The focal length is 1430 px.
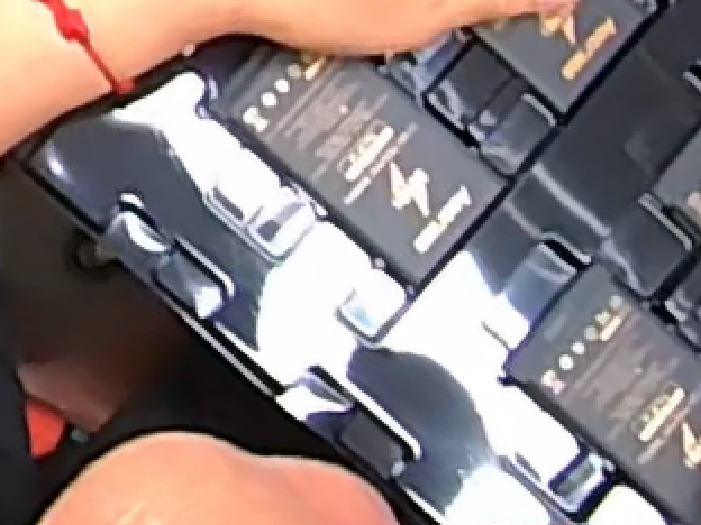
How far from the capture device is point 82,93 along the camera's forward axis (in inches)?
15.90

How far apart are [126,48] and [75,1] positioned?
0.020 metres

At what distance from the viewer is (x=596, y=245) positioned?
0.452 m

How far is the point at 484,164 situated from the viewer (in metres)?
0.449

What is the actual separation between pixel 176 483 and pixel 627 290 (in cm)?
35.3

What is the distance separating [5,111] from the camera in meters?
0.399

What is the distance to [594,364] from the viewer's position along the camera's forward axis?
0.452m

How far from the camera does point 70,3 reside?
1.266ft

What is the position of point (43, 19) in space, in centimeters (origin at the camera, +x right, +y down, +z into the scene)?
(-8.4, -6.7, 38.5)

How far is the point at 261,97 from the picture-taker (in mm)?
437

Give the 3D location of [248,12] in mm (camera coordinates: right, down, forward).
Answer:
(-28, -70, 396)

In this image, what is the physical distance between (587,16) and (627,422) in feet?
0.419

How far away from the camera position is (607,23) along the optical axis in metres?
0.451

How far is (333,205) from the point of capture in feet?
1.454

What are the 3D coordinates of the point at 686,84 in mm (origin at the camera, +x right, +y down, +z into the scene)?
(107, -57, 463)
